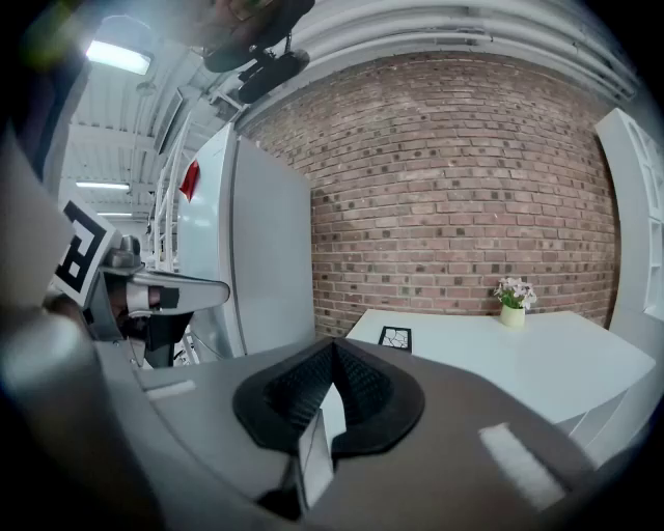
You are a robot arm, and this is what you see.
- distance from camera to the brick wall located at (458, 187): 0.594 metres.
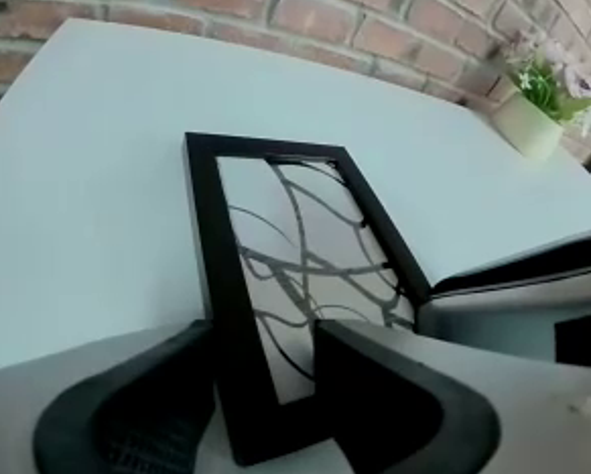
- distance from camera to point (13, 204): 0.101 metres.
